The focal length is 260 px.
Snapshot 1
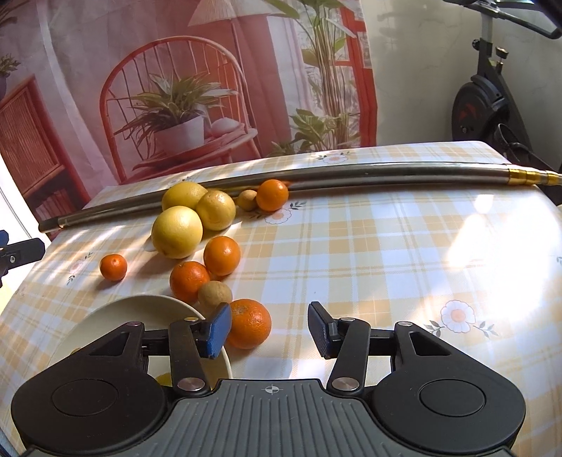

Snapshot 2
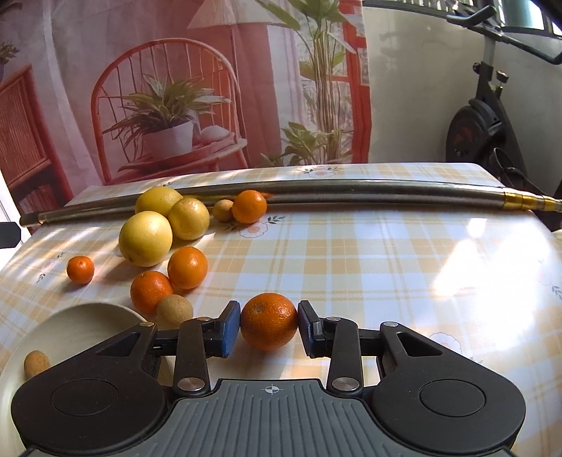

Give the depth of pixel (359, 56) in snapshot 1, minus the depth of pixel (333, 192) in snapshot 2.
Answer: 15.6 inches
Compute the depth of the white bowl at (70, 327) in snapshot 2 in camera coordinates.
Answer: 6.7 inches
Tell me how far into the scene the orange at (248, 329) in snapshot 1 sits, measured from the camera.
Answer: 6.6 inches
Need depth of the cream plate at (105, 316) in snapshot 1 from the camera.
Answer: 8.0 inches
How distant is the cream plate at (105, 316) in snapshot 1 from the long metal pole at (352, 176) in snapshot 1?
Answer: 12.0 inches
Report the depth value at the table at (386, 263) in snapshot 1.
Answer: 8.3 inches
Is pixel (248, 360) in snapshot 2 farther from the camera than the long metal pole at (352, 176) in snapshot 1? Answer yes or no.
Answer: No
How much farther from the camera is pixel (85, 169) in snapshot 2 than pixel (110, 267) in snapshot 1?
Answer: 11.4 inches
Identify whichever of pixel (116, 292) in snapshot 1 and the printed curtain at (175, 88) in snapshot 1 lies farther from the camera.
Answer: The printed curtain at (175, 88) in snapshot 1
